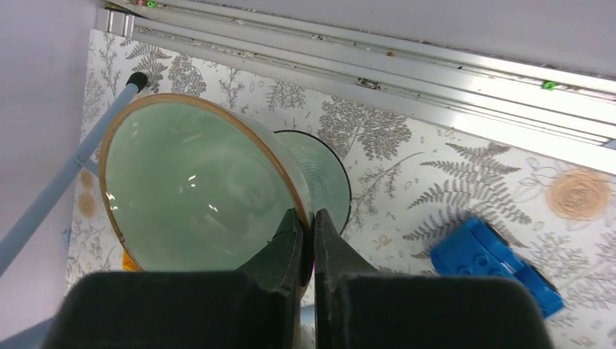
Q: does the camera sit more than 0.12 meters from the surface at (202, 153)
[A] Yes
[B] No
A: [A]
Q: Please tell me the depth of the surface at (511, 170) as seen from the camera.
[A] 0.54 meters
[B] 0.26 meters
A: [B]
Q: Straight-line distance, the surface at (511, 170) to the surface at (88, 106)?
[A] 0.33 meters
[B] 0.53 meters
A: [B]
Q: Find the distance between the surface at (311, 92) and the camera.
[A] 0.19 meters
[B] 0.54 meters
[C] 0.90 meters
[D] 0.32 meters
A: [D]
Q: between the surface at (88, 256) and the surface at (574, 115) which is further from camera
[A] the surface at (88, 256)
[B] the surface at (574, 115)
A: [A]
